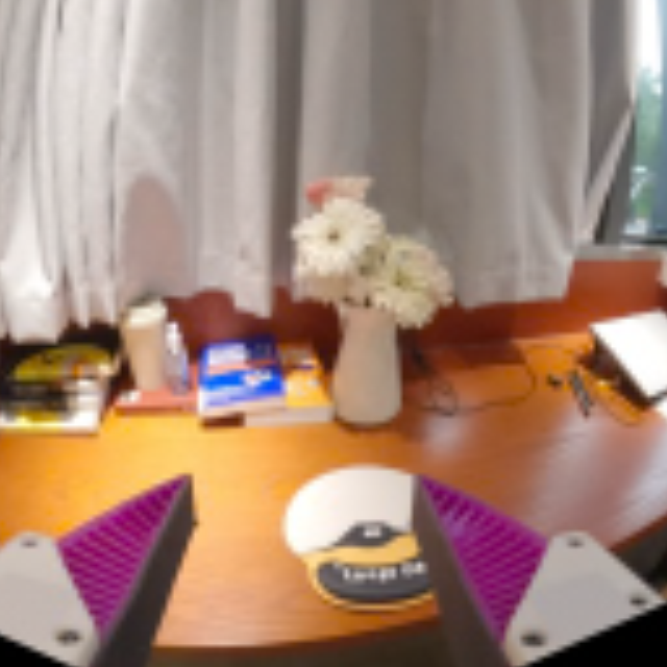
- What's the length of the vector from point (x=65, y=122) to the spot located at (x=356, y=539)?
- Around 27.3 inches.
- Can you tell me which is farther away, point (x=633, y=362) or point (x=341, y=268)?
- Point (x=633, y=362).
- Find the depth of point (x=65, y=122).
- Around 19.9 inches.
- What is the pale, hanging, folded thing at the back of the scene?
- It is a light grey curtain hanging in front of the window.
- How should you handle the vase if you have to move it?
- Grip gently and keep it upright.
- hey which is further back, the spot located at (x=356, y=539) or point (x=518, y=419)
- Point (x=518, y=419).
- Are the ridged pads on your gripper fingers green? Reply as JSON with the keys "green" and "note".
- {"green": false, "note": "The ridged pads on the gripper fingers are purple, not green."}
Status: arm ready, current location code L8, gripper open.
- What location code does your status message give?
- Location code L8
